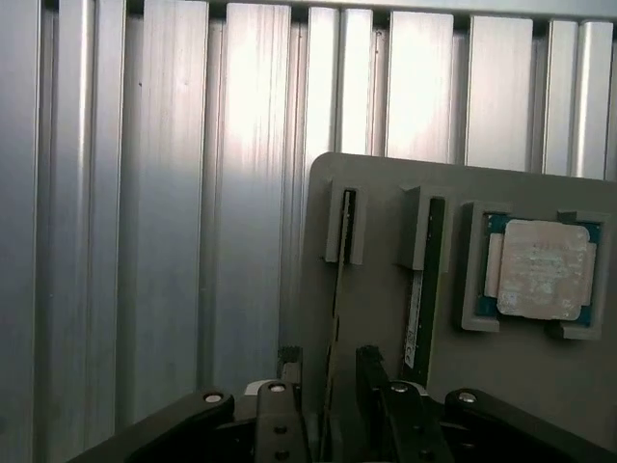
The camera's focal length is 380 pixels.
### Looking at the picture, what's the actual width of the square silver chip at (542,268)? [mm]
48 millimeters

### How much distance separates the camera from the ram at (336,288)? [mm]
159 millimeters

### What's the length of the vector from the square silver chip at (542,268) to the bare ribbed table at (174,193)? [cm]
17.1 centimeters

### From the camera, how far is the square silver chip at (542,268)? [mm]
164 millimeters

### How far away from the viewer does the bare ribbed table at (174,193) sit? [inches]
7.1 inches

